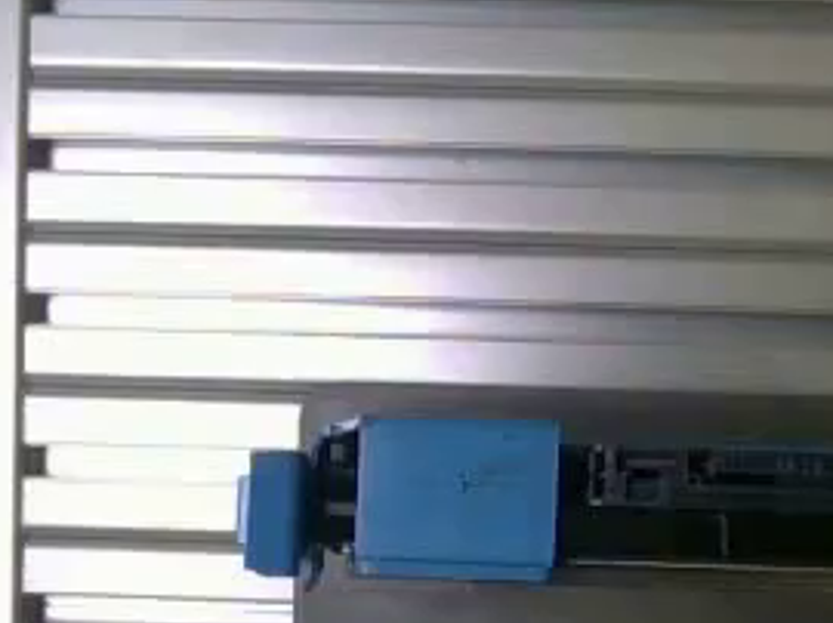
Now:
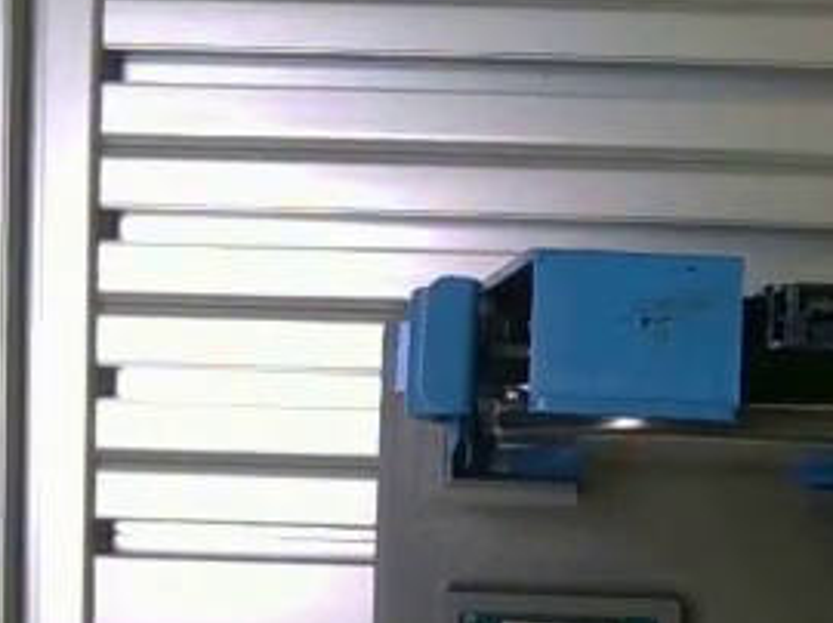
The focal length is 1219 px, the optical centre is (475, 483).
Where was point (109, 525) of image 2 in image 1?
[38, 600]
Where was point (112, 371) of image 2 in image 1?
[40, 450]
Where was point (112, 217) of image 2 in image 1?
[40, 301]
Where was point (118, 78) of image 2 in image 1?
[45, 166]
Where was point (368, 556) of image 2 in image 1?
out of view
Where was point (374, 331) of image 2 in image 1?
[293, 412]
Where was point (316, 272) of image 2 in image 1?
[236, 355]
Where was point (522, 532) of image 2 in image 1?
[436, 609]
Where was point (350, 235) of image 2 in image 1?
[269, 319]
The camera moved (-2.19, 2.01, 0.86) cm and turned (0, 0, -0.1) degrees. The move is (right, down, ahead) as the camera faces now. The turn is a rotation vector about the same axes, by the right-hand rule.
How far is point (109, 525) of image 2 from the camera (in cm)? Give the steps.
Same point in image 1: (38, 600)
Lens distortion: small
With the camera's turn undone = (38, 600) rotated by (0, 0, 0.1) degrees = (38, 599)
Shift in y = 599 - 525 = 74 px
Pixels from centre = 599 - 483 = 116 px
Depth = (focal length * move down - pixels from centre * move ahead) / shift = (1219 * 2.01 - 116 * 0.86) / 74 = (2450.19 - 99.76) / 74 = 2350.43 / 74 = 31.8 cm
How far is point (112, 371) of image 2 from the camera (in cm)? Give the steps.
Same point in image 1: (40, 450)
Lens distortion: small
With the camera's turn undone = (40, 450) rotated by (0, 0, 0.1) degrees = (40, 449)
Shift in y = 449 - 371 = 78 px
Pixels from centre = 449 - 483 = -34 px
Depth = (focal length * move down - pixels from centre * move ahead) / shift = (1219 * 2.01 - (-34) * 0.86) / 78 = (2450.19 - (-29.24)) / 78 = 2479.43 / 78 = 31.8 cm
